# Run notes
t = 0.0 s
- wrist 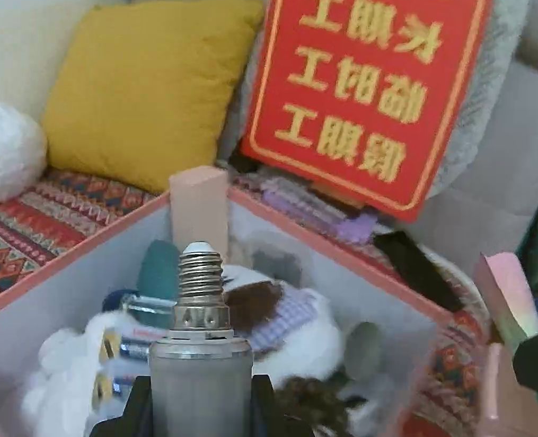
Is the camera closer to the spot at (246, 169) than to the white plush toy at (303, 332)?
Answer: No.
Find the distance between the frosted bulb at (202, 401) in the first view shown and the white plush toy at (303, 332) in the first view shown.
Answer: 17.4 centimeters.
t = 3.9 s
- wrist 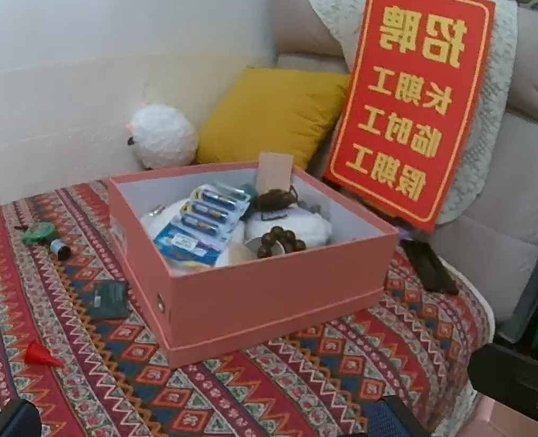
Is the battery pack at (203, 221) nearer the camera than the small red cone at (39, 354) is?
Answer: No.
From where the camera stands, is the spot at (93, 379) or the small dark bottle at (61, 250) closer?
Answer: The spot at (93, 379).
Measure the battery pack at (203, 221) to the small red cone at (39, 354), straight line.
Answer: 26.9 centimeters.
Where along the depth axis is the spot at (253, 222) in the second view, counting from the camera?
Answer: 48.6 centimeters.
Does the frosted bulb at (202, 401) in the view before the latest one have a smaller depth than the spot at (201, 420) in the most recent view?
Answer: Yes.
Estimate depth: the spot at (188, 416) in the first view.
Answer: 8.5 centimeters.
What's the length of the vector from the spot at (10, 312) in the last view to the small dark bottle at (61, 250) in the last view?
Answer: 15.1 centimeters.
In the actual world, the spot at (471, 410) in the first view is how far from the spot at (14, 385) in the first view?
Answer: 49.9 centimeters.
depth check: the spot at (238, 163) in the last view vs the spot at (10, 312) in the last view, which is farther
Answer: The spot at (238, 163) in the last view.
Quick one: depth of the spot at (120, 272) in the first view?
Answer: 30.4 centimeters.
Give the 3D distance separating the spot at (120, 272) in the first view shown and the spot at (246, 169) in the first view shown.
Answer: 38.0 centimeters.
